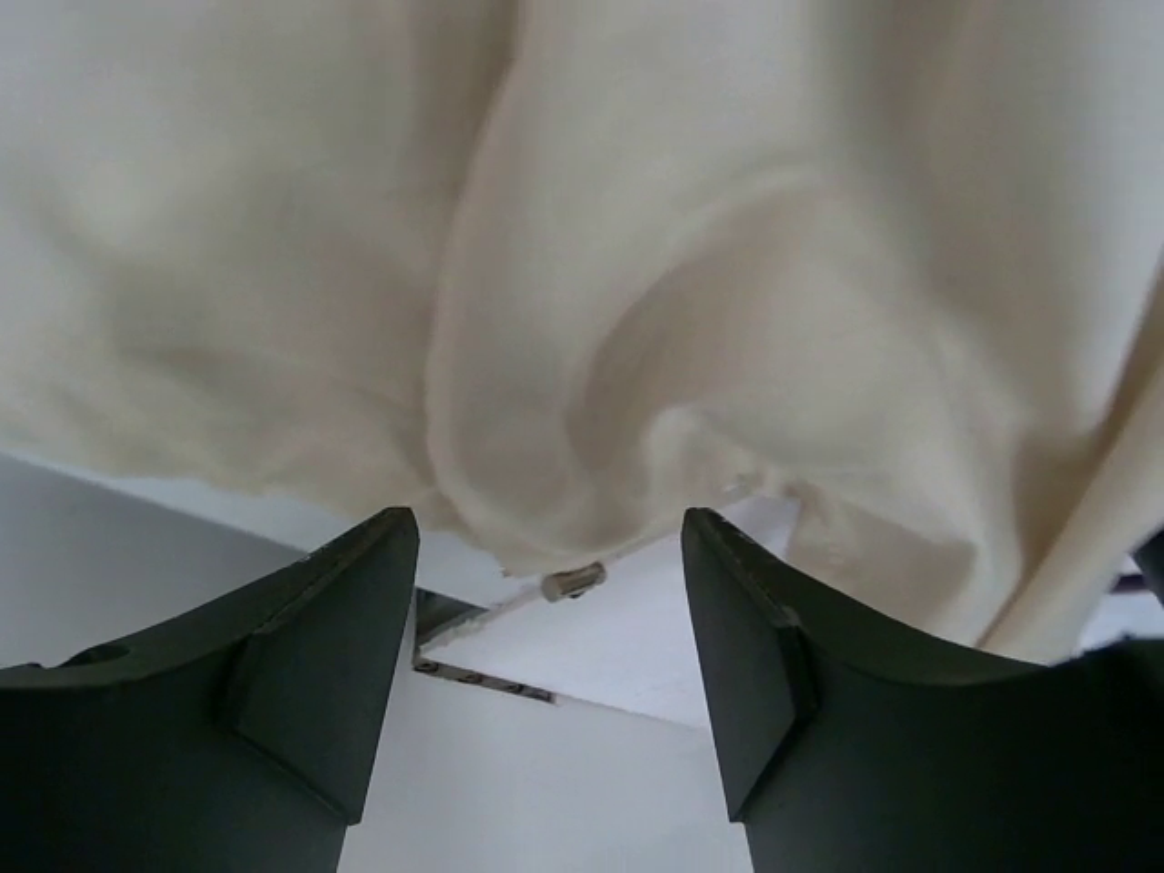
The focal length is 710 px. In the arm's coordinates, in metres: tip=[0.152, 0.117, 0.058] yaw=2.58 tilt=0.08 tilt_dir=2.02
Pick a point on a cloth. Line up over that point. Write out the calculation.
Cloth: pixel (551, 273)
Where the gripper would land: (541, 443)
Gap right in the picture ≈ 0.005 m
Gap up in the picture ≈ 0.041 m
Picture right, in the arm's axes = (cos(yaw), sin(yaw)) = (cos(2.58), sin(2.58)) = (-0.846, 0.533)
Picture up, in the arm's axes = (-sin(yaw), cos(yaw)) = (-0.533, -0.846)
Move = gap right * picture right + gap up * picture up = 0.005 * (-0.846, 0.533) + 0.041 * (-0.533, -0.846) = (-0.026, -0.032) m
New position = tip + move = (0.152, 0.117) + (-0.026, -0.032) = (0.126, 0.085) m
Distance to move = sqrt((-0.026)^2 + (-0.032)^2) = 0.041 m
Lined up before the move (within 0.02 m)? 0.041 >= 0.02, so no
